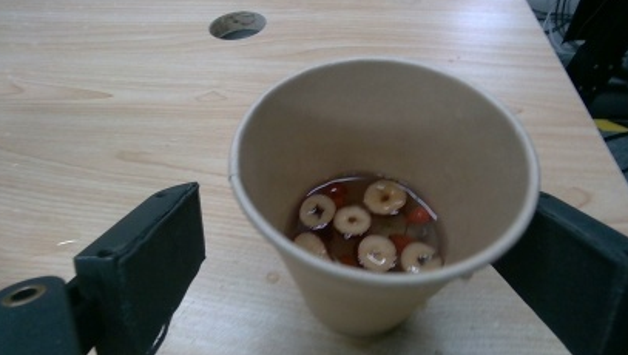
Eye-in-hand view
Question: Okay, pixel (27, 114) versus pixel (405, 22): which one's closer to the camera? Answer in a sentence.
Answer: Comparing pixel (27, 114) and pixel (405, 22), the smaller distance from the camera belongs to pixel (27, 114).

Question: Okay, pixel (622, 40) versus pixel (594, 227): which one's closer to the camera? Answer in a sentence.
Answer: Comparing pixel (622, 40) and pixel (594, 227), the smaller distance from the camera belongs to pixel (594, 227).

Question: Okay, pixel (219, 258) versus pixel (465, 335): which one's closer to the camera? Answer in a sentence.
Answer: Comparing pixel (219, 258) and pixel (465, 335), the smaller distance from the camera belongs to pixel (465, 335).

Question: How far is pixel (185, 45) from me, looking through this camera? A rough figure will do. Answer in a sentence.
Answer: The distance between the lens and pixel (185, 45) is 275 mm.

